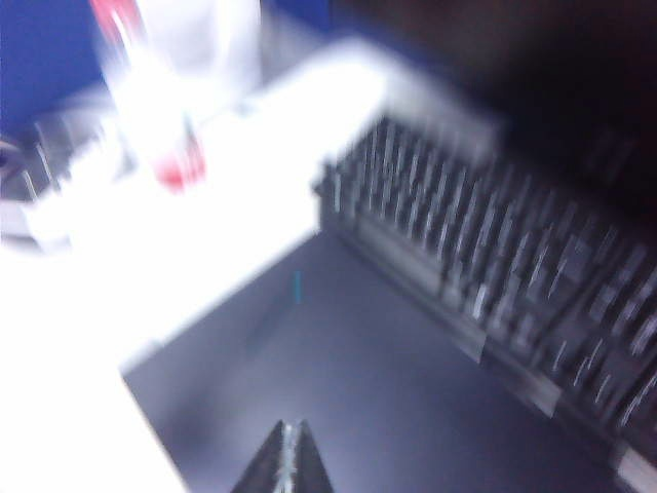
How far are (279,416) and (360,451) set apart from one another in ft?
0.23

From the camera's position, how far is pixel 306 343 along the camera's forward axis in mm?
408

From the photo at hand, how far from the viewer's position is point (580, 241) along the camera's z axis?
422mm

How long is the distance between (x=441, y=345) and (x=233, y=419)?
0.596ft

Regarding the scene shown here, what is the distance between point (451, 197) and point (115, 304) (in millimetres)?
357

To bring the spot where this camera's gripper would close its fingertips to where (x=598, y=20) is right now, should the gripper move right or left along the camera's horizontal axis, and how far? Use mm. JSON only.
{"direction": "right", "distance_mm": 174}

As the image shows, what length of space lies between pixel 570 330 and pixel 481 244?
0.10 m

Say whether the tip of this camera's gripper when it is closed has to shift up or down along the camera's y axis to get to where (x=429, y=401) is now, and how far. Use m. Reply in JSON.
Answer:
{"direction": "down", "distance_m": 0.086}

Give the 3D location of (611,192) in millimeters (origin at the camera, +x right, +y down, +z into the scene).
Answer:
(243, -46, 411)

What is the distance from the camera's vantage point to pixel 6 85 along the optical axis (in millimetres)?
636

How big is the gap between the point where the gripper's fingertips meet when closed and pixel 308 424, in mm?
291

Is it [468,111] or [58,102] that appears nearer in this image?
[468,111]

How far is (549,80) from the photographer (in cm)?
34.4

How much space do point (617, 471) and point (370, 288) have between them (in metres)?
0.23

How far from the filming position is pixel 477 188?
1.544 feet

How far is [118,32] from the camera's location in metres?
0.37

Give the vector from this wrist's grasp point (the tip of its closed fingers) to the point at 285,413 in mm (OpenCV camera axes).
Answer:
(-30, 98, 279)

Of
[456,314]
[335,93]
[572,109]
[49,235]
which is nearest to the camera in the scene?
[572,109]

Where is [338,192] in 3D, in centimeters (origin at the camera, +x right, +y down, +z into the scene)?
(0.4, -5.8, 51.3)

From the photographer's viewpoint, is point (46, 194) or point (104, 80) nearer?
point (46, 194)

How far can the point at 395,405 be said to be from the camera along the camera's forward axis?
371 mm

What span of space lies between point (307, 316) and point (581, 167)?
280 millimetres

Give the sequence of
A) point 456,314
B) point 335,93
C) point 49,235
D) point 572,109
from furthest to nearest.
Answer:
point 335,93 > point 49,235 > point 456,314 > point 572,109

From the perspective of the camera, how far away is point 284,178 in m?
0.56

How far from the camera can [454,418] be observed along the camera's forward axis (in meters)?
0.36

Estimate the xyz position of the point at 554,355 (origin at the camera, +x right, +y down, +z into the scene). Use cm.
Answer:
(18.3, 9.2, 39.0)
